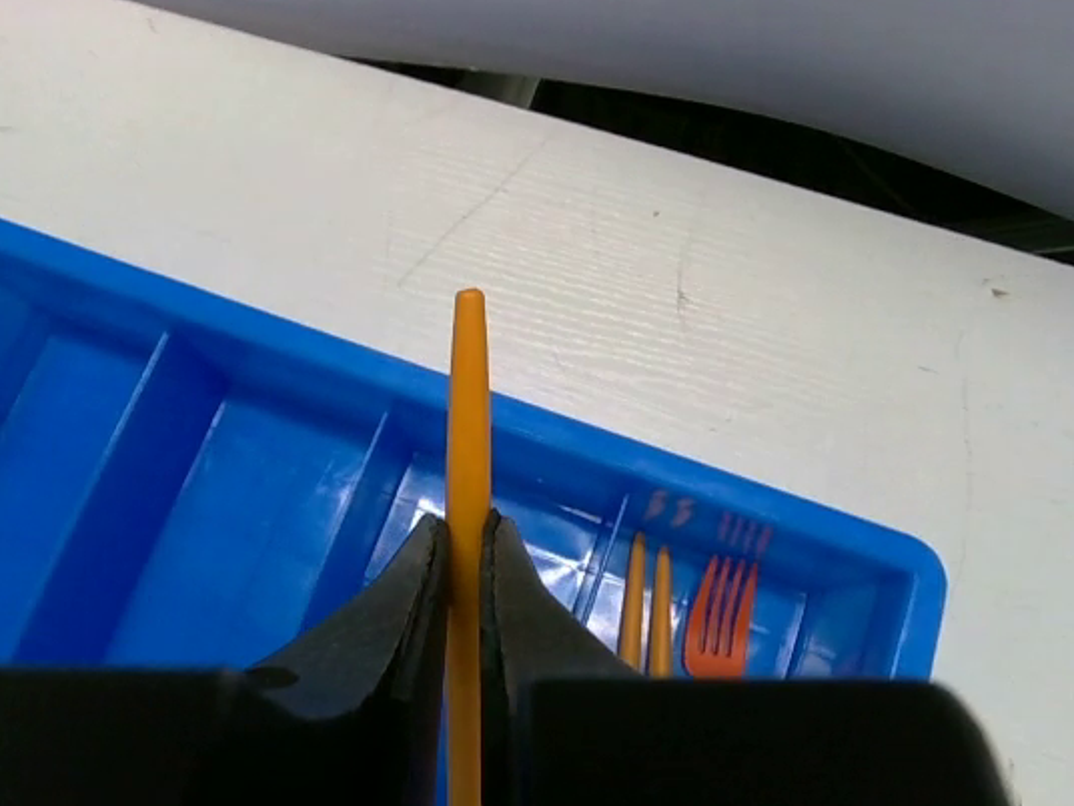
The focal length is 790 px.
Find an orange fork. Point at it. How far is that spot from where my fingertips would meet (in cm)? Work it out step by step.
Where the fingertips would meet: pixel (468, 534), depth ≈ 14.9 cm
Orange fork: pixel (716, 636), depth ≈ 28.7 cm
Forward = object depth - fingertip depth = 28.7 - 14.9 = 13.8 cm
Right of the fingertips ≈ 8.5 cm
Down from the fingertips ≈ 5.3 cm
Straight-line distance = sqrt(forward^2 + right^2 + down^2) = sqrt(13.8^2 + 8.5^2 + 5.3^2) = 17.1 cm
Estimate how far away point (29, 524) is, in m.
0.308
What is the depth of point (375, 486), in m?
0.276
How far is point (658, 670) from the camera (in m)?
0.287
